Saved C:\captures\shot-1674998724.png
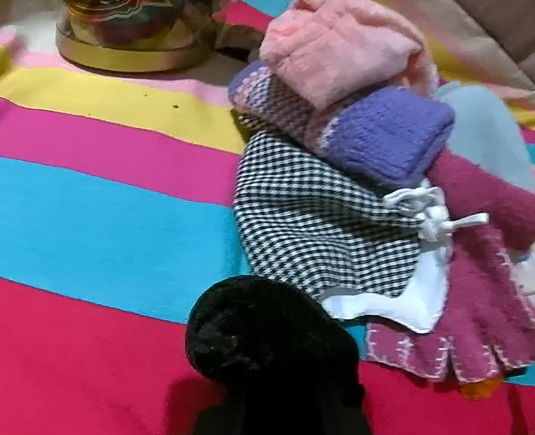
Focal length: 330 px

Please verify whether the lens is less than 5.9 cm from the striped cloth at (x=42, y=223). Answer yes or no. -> No.
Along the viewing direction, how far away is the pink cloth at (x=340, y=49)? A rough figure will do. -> 14 cm.
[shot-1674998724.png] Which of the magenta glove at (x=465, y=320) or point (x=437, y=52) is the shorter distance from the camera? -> The magenta glove at (x=465, y=320).
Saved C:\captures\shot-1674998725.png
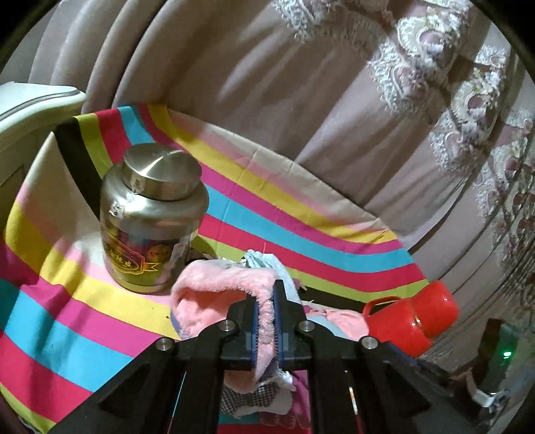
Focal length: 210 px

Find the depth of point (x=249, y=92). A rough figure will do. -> 38 cm.
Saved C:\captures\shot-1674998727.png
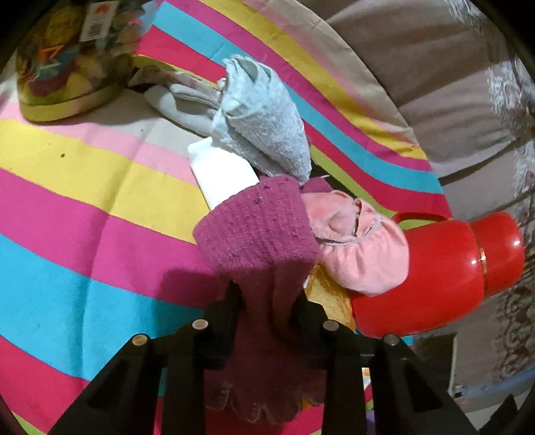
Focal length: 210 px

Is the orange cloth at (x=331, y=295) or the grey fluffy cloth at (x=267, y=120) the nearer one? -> The grey fluffy cloth.
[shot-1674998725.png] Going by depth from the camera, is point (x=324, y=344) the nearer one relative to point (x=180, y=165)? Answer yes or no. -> Yes.
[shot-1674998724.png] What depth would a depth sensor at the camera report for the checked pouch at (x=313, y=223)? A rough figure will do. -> 16 cm.
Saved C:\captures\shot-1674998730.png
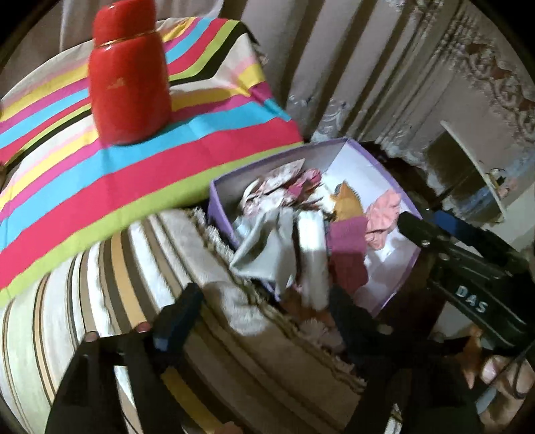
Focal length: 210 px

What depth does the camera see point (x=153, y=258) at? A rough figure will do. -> 14 cm.
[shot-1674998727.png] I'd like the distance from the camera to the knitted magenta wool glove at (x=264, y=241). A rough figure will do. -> 10 cm.
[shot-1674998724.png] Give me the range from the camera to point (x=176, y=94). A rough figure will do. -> 22 cm.
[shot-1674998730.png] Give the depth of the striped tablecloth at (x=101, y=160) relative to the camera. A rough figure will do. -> 22 cm.
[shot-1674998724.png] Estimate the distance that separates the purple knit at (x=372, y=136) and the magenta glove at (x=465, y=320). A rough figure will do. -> 10 cm.
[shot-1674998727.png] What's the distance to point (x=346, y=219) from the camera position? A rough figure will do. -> 14 cm.
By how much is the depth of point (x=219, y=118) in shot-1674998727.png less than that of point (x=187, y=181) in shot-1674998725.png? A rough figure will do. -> 8 cm.
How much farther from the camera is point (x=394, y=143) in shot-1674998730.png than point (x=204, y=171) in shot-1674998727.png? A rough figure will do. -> 119 cm.
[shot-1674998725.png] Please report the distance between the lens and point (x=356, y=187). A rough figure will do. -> 57 cm.
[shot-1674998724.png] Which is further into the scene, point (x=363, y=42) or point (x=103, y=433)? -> Point (x=363, y=42).
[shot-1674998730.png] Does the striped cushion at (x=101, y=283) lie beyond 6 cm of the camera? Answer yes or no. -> Yes.
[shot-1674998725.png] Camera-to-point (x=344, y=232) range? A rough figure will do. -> 63 cm.
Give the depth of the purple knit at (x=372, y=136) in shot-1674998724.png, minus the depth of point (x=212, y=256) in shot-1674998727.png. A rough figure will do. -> 3 cm.
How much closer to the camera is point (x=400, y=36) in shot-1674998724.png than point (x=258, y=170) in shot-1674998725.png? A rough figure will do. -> 35 cm.
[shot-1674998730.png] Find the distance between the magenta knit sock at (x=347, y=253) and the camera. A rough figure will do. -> 28 cm.
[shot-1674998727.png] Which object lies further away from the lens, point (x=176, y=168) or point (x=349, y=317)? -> Point (x=349, y=317).
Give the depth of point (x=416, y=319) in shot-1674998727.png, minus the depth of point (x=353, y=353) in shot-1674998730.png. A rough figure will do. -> 9 cm.
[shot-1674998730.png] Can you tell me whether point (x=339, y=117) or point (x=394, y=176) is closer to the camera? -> Point (x=339, y=117).
